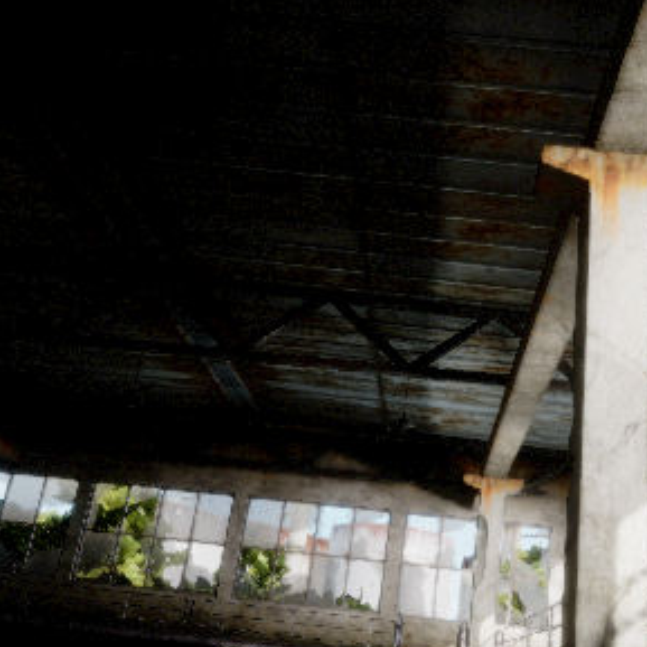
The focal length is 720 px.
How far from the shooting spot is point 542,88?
25.0 feet

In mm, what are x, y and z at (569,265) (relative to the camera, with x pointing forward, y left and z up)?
(7102, -2471, 564)

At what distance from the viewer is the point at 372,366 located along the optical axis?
1151 cm

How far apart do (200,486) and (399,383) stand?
656cm

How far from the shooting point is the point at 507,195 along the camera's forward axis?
30.2 feet

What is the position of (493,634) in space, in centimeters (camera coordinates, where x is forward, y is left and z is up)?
(1302, -333, -610)

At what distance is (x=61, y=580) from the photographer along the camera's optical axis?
710 inches

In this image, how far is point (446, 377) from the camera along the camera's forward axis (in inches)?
444

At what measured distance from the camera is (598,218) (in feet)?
17.7

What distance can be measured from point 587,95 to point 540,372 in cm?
353

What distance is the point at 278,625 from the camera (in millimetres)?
16817

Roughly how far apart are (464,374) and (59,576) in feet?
41.0

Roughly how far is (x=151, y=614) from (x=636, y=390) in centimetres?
1568

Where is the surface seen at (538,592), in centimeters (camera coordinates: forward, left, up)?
(3775, -1218, -1521)

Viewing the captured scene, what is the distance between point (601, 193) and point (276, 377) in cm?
1151

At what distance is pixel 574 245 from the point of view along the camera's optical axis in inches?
268

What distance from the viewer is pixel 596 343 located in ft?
16.2

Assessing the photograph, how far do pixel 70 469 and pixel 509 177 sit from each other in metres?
14.8
